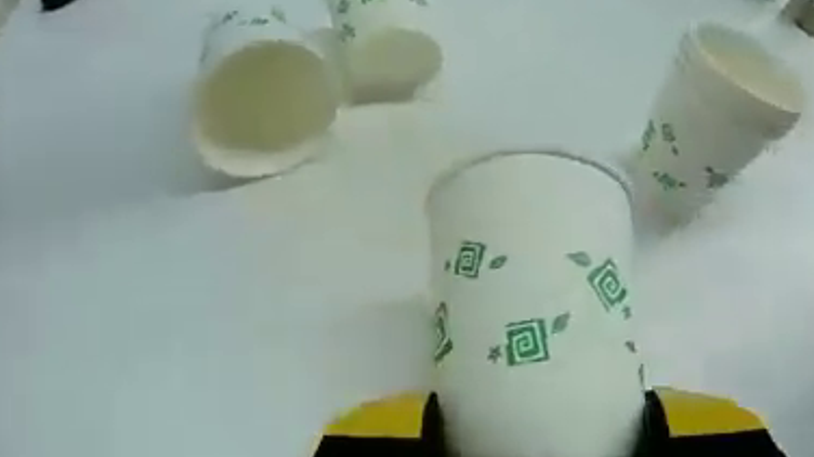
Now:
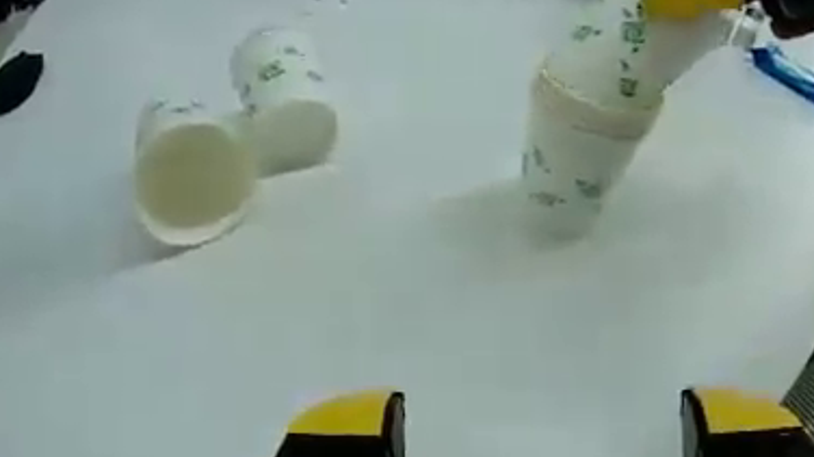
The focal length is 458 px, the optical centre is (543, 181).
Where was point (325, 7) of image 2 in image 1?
out of view
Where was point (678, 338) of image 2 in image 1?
[767, 351]
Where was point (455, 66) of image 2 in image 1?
[562, 13]
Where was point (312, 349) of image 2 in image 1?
[387, 316]
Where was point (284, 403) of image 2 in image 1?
[348, 377]
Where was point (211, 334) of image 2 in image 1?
[267, 284]
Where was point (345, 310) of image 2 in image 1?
[429, 275]
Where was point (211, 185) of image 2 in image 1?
[287, 111]
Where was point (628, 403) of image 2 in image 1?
hidden
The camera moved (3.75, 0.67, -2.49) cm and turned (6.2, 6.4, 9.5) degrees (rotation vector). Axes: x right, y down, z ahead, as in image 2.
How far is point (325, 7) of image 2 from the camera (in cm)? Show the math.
Same point in image 1: out of view, so can't triangulate
Depth ≈ 49.0 cm
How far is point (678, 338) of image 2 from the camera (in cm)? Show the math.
Same point in image 1: (767, 351)
Lens distortion: too large to triangulate
Depth ≈ 25.2 cm
